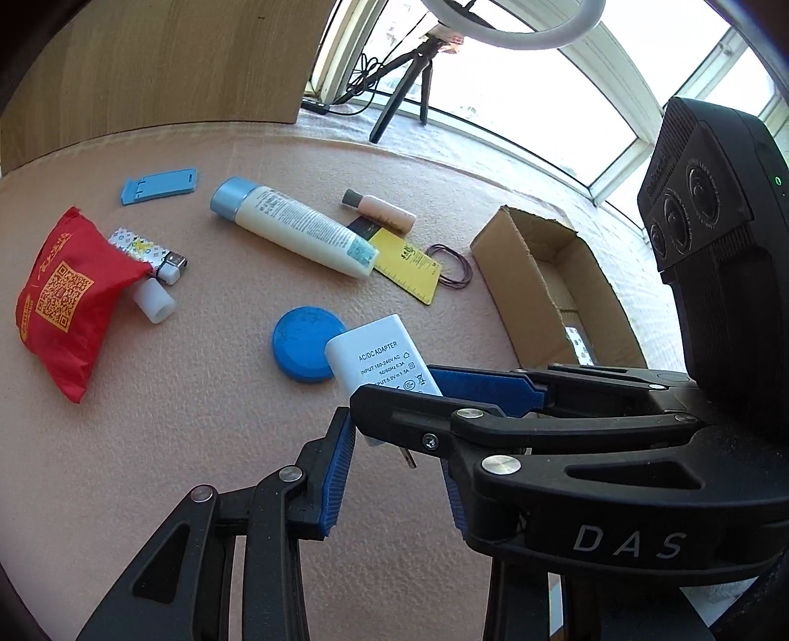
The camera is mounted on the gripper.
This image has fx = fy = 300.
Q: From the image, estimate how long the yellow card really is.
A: About 7.2 cm
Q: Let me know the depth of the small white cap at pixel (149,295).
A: About 14.7 cm
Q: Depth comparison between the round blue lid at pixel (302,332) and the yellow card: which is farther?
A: The yellow card
